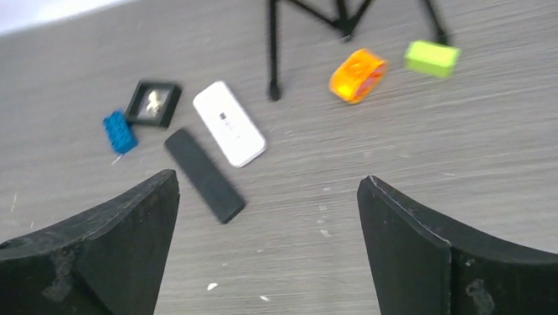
farther from viewpoint pixel (473, 86) vs pixel (486, 312) - Pixel (473, 86).
range to pixel (182, 12) - 612 millimetres.
camera range to pixel (208, 26) - 581 millimetres.
distance camera to pixel (304, 68) - 496 millimetres.
lens-to-pixel (219, 79) distance - 531 millimetres.
measured depth of pixel (136, 158) - 519 millimetres.
